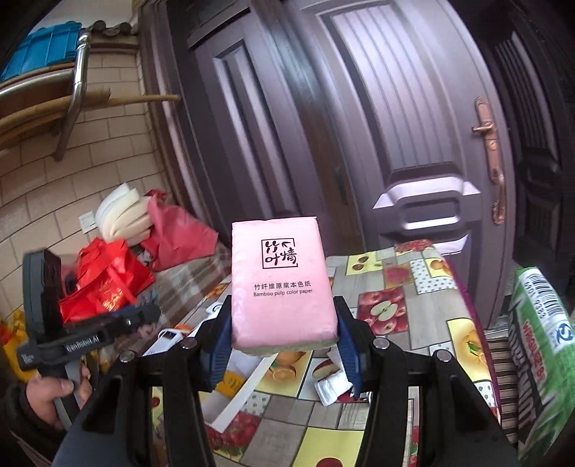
Set the gripper width for the pink tissue pack at pixel <282, 284>: how wide is it? A rough figure will do. -> Roughly 5 centimetres
At what distance from the camera does the white folded cloth at pixel <332, 388> appear? A rough figure will do. -> Roughly 30 centimetres
Find the distance between the pink tissue pack at pixel <282, 284> and the white folded cloth at pixel <332, 388>. A rough figure will do. -> Roughly 31 centimetres
